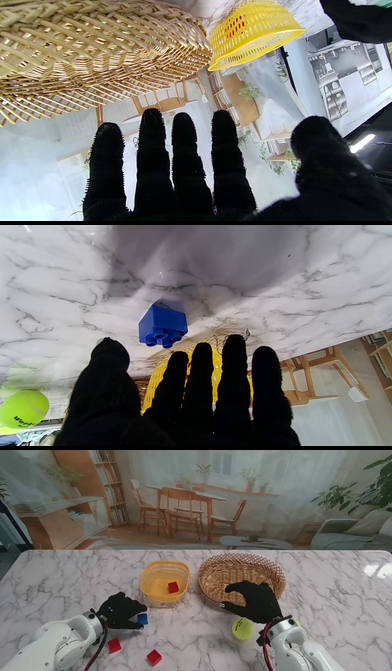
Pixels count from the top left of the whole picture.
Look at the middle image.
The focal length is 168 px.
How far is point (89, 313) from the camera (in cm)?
12.9
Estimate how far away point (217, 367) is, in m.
0.207
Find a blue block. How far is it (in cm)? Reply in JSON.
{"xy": [163, 324], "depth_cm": 12.9}
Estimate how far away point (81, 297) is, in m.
0.113
